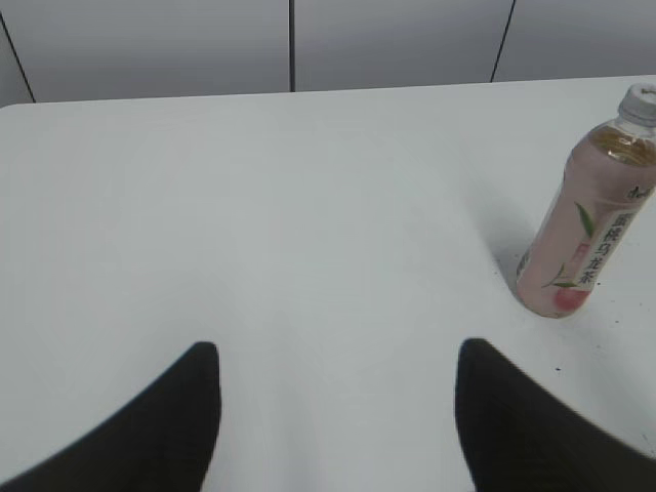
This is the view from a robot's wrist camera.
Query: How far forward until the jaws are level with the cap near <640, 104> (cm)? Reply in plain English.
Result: Along the tool axis, the cap near <640, 104> sits beyond the tool tip by 25.0 cm.
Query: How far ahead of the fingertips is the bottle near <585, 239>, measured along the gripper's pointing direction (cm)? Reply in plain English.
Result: Moving straight along its axis, the tool tip reaches the level of the bottle near <585, 239> after 27.1 cm.
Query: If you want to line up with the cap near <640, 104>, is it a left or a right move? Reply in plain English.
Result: The cap near <640, 104> is positioned to the gripper's right.
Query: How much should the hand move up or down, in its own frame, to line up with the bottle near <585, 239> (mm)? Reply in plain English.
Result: In the gripper frame, the vertical correction needed to align with the bottle near <585, 239> is 74 mm down.
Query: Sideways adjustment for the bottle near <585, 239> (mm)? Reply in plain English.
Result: The side-to-side move that centers the gripper on the bottle near <585, 239> is 197 mm to the right.
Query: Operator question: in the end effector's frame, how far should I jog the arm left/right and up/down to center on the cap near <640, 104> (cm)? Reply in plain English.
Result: The sideways and vertical offset from the gripper's axis to the cap near <640, 104> is 20.5 cm to the right and 3.2 cm up.
